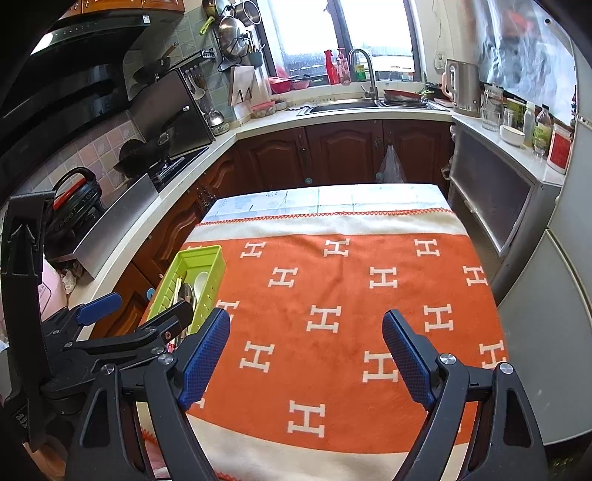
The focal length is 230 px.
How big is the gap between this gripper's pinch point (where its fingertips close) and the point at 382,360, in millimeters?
199

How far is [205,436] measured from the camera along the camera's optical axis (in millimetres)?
215

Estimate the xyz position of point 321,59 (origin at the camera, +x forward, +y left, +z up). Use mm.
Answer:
(1128, -104, 1331)

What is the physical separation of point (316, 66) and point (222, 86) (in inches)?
27.08

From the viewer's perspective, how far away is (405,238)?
0.41m

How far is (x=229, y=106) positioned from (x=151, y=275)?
102.2 centimetres

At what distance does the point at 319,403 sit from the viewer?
241 mm

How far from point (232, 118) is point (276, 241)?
1.03 m

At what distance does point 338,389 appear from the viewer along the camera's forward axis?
0.25 meters

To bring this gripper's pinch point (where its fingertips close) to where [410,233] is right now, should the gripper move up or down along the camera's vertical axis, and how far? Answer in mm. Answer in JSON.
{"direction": "up", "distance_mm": 76}

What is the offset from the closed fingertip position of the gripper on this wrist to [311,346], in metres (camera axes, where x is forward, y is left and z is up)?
(0.172, -0.006, -0.094)

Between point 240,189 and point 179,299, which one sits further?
point 240,189

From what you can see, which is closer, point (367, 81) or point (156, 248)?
point (156, 248)

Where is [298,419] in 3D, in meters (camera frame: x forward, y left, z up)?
(0.228, 0.010, -0.207)

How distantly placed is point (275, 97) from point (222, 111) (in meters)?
0.45

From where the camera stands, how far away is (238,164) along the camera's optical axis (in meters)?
1.06

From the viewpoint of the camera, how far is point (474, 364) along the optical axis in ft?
0.72

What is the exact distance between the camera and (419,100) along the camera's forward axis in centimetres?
90.8

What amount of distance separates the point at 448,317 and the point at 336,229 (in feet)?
0.91

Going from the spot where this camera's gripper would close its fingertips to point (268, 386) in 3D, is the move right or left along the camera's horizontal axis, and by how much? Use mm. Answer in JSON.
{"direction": "left", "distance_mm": 52}

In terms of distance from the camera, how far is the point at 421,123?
2.755ft

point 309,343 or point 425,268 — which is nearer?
point 309,343

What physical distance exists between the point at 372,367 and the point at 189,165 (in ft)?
2.88

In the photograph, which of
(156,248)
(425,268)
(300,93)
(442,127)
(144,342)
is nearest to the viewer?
(144,342)

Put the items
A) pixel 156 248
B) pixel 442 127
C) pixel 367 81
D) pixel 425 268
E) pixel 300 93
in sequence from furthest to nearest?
pixel 300 93
pixel 367 81
pixel 442 127
pixel 156 248
pixel 425 268

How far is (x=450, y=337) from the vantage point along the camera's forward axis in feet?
0.85

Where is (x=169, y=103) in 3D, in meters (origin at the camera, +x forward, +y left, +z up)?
(0.767, 0.658, 0.723)
